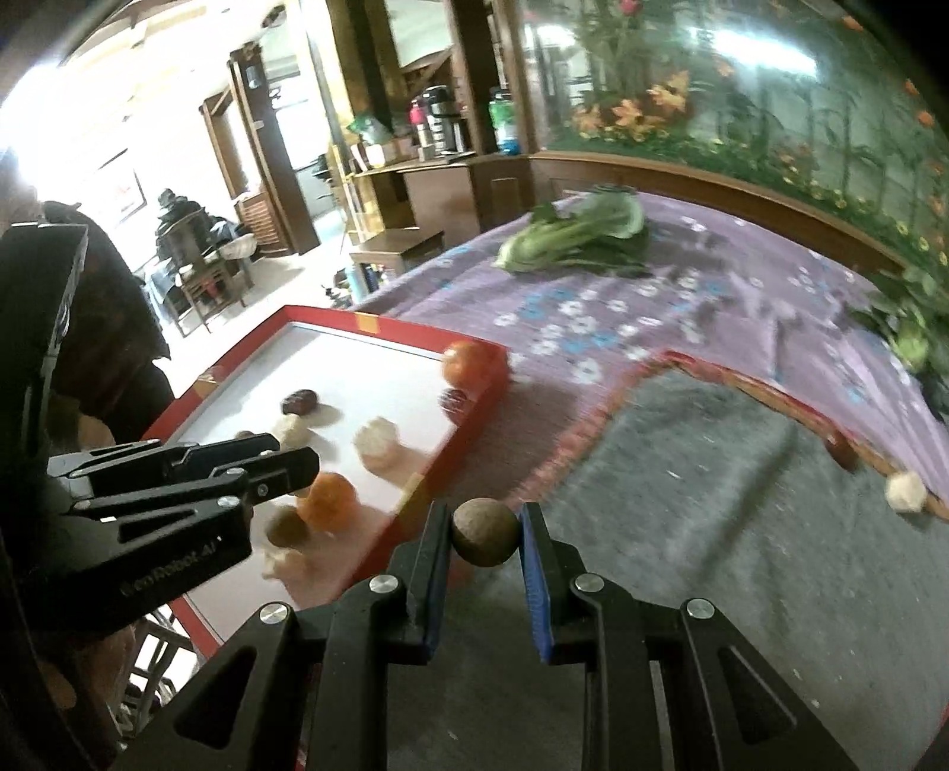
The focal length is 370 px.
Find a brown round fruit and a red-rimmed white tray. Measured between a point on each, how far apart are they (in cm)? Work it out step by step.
Brown round fruit: at (486, 528), depth ≈ 11.0 cm
Red-rimmed white tray: at (367, 365), depth ≈ 28.9 cm
Offset across the image ≈ 12.2 cm
Depth offset = 28.9 − 11.0 = 17.9 cm
Distance = √(offset across the image² + depth offset²) = √(12.2² + 17.9²) = 21.7 cm
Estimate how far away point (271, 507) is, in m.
0.201
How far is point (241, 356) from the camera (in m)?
0.309
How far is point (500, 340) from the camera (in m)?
0.304
